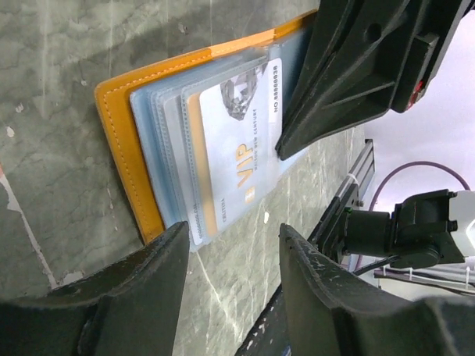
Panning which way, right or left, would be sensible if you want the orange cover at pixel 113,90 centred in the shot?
left

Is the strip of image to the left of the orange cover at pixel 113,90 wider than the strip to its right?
no

